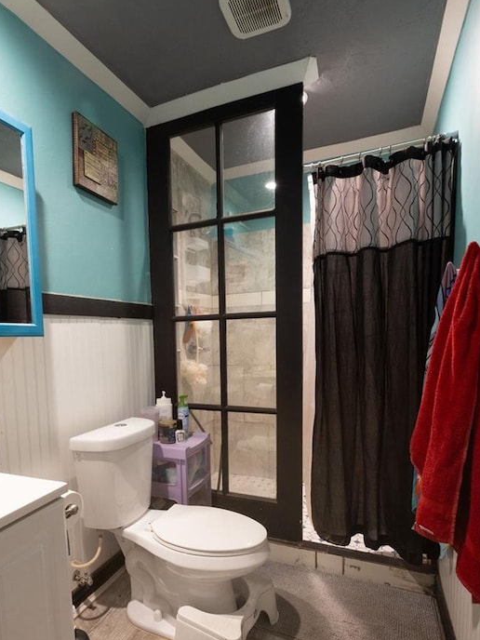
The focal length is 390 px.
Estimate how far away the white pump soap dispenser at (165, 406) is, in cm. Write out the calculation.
Opposite edges: (162, 391), (168, 421)
Actual size ≈ 15.6 cm
Apparent size = sqrt((168 - 162)^2 + (421 - 391)^2) = 31 px
Distance from the camera = focal length * actual size / apparent size = 390 * 15.6 / 31 = 196.3 cm
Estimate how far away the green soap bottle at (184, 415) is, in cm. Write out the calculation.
Opposite edges: (186, 395), (186, 436)
Actual size ≈ 20.9 cm
Apparent size = 436 - 395 = 41 px
Distance from the camera = focal length * actual size / apparent size = 390 * 20.9 / 41 = 198.8 cm
